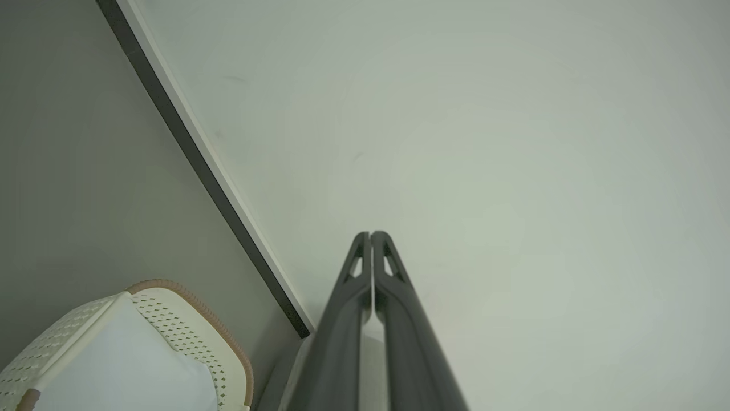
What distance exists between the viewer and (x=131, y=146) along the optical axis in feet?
1.645

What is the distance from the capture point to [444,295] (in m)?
0.768

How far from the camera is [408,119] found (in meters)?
0.534

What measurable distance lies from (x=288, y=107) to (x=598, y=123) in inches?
23.04

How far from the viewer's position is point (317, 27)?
468 mm

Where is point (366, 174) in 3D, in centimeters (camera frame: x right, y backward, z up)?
(0.2, -60.3, 9.3)

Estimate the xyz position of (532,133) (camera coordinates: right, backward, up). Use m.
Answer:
(0.319, -0.522, 0.161)

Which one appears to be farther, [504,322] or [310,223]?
[504,322]

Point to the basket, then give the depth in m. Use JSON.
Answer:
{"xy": [189, 336], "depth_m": 0.449}

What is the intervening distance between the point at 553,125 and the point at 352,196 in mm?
421

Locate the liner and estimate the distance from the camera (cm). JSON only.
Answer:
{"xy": [113, 365], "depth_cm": 35.8}

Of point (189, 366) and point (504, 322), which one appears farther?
point (504, 322)

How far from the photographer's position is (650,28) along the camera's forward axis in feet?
1.348

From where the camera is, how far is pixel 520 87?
0.483 m

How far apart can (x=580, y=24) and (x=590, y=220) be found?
39.3 centimetres

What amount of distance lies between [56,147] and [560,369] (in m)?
1.348

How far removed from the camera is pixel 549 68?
46.2 cm

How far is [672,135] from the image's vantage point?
48.6 centimetres

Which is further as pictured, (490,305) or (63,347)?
(490,305)
